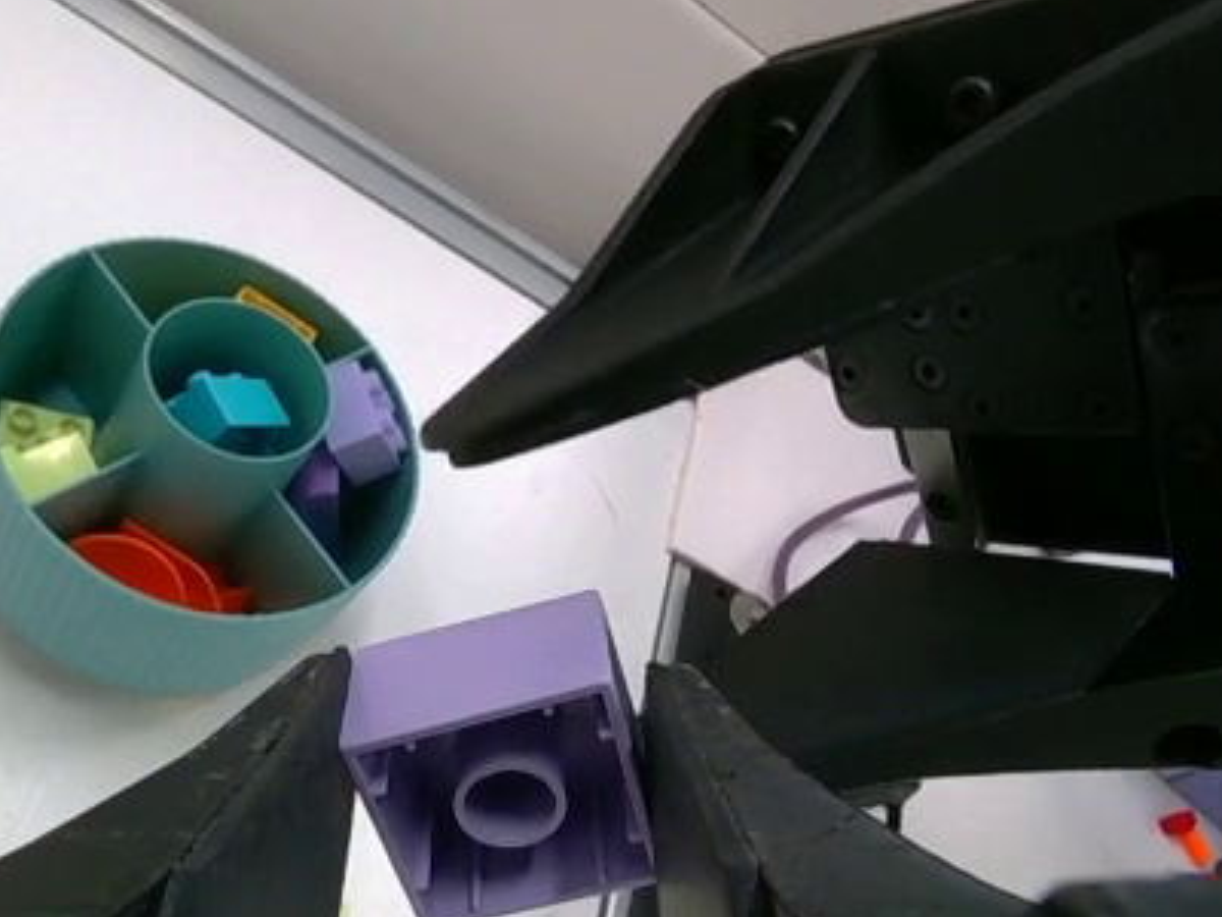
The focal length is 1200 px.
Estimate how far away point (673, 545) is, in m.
0.62
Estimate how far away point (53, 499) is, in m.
0.36
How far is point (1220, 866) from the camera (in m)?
0.75
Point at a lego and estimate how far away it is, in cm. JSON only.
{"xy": [490, 753], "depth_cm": 13.8}
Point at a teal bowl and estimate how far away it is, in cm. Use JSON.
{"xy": [96, 340], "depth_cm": 42.7}
